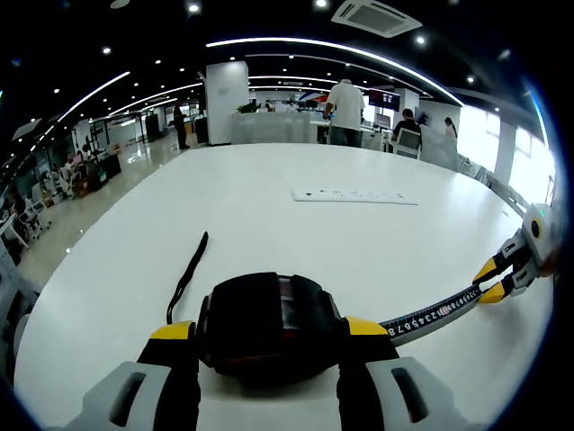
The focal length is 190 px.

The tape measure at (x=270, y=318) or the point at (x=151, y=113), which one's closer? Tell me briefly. Going with the tape measure at (x=270, y=318).
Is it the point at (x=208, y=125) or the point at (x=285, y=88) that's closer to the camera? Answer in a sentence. That would be the point at (x=208, y=125).
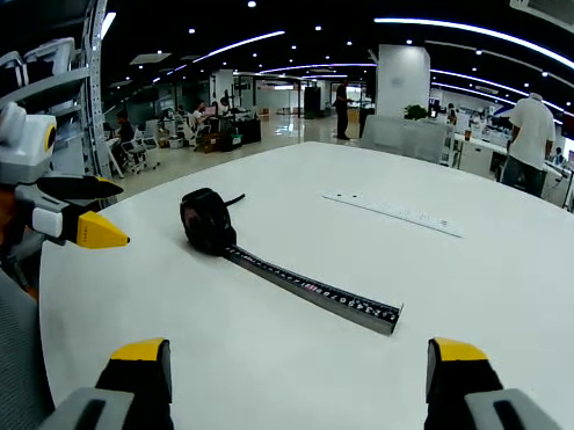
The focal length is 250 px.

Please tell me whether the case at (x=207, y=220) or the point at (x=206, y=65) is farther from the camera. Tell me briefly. Probably the point at (x=206, y=65).
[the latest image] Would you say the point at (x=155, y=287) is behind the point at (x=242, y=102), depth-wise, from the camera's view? no
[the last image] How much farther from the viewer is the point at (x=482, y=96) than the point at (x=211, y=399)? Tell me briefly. Close to 13.1 feet.
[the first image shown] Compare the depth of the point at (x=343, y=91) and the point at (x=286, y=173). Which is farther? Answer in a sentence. That's the point at (x=343, y=91).
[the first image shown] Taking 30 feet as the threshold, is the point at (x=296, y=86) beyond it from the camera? no
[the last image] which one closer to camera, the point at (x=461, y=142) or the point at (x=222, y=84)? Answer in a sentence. That's the point at (x=461, y=142).
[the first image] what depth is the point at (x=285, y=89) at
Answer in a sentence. The camera is 17.6 feet from the point at (x=285, y=89).
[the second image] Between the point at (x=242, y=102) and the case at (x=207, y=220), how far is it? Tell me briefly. 19.7 feet or so.
